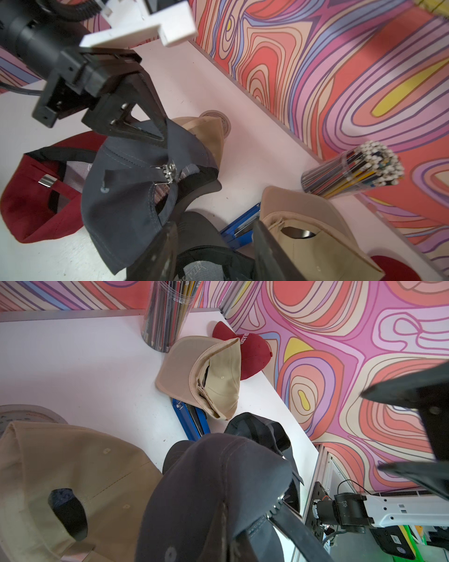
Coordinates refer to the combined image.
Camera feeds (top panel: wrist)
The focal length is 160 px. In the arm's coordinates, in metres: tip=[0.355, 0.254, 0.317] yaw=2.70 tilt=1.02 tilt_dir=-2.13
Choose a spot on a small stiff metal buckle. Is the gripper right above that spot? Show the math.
Small stiff metal buckle: at (168, 169)
Going straight down, the gripper lands at: (192, 238)
Gap right in the picture ≈ -0.042 m
Gap up in the picture ≈ 0.055 m
Picture right, in the arm's axes = (cos(yaw), sin(yaw)) = (cos(2.70), sin(2.70)) = (-0.904, 0.427)
Picture up, in the arm's axes = (-sin(yaw), cos(yaw)) = (-0.427, -0.904)
Move = gap right × picture right + gap up × picture up = -0.042 × (-0.904, 0.427) + 0.055 × (-0.427, -0.904) = (0.014, -0.068) m
New position = tip + move = (0.355, 0.254) + (0.014, -0.068) = (0.369, 0.186) m
Distance to move = √(0.014² + (-0.068)²) = 0.069 m
Lined up (within 0.02 m)? 0.069 ≥ 0.02, so no
